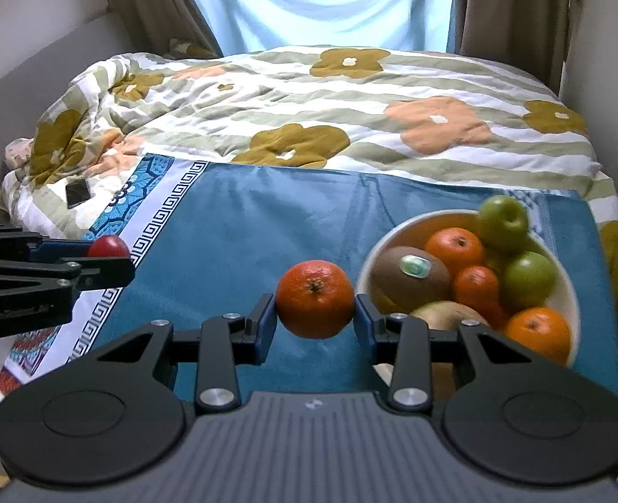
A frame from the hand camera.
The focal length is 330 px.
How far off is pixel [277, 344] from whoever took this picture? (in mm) 277 mm.
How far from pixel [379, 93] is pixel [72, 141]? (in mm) 1000 mm.
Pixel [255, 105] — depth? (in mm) 938 mm.
